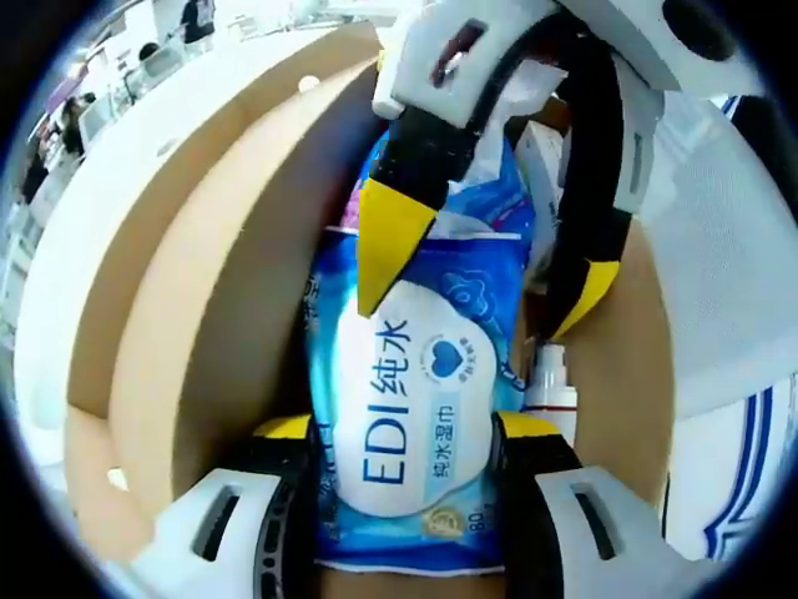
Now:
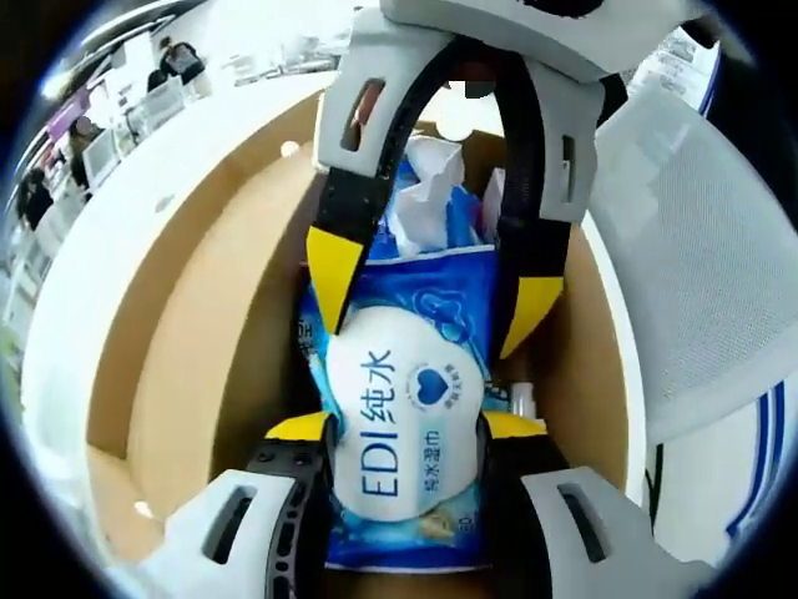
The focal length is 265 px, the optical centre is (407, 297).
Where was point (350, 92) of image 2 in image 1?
moved
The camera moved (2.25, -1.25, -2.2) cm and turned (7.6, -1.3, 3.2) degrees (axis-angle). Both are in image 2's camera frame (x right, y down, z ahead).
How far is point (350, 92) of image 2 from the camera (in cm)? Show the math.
Same point in image 1: it moved, so can't triangulate
Estimated depth: about 6.4 cm
